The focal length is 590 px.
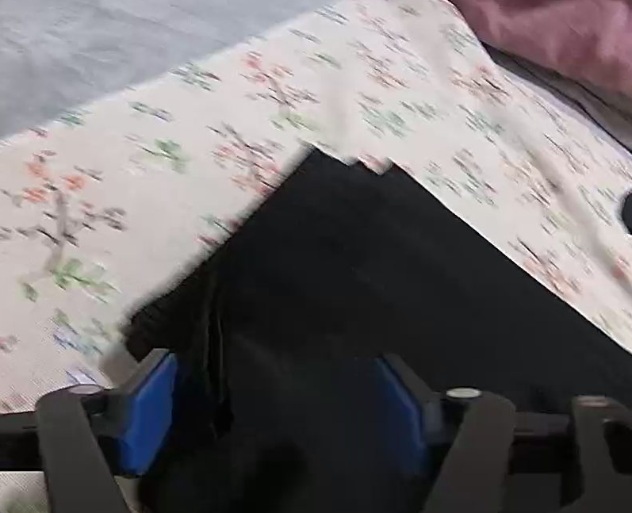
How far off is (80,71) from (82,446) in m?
0.289

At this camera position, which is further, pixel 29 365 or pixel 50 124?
pixel 50 124

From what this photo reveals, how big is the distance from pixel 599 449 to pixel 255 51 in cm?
39.0

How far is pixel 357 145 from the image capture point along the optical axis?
14.99 inches

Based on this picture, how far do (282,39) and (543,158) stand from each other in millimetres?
232

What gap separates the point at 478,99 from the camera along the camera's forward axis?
0.492 m

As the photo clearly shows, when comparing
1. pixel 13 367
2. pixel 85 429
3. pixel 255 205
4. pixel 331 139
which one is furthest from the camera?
pixel 331 139

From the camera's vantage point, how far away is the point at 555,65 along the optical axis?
0.628 metres

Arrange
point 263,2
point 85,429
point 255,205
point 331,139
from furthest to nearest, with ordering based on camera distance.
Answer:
point 263,2
point 331,139
point 255,205
point 85,429

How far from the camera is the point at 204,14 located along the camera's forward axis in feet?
1.386

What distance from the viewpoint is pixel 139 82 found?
33.1 centimetres

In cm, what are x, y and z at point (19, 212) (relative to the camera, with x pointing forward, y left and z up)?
(23.5, 12.8, 1.9)

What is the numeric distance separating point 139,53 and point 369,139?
0.528ft

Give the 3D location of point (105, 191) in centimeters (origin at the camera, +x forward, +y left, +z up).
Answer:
(26.3, 9.8, 3.0)

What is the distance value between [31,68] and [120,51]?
6.7 cm

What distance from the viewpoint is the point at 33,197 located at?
24.3 centimetres

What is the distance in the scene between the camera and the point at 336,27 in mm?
485

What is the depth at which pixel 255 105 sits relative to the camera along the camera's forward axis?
366 mm

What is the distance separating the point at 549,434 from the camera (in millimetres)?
92

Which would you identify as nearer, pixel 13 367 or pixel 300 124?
pixel 13 367

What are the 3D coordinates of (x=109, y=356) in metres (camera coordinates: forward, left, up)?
(0.214, 0.078, -0.038)

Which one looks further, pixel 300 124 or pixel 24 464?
pixel 300 124

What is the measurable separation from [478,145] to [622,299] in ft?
0.534
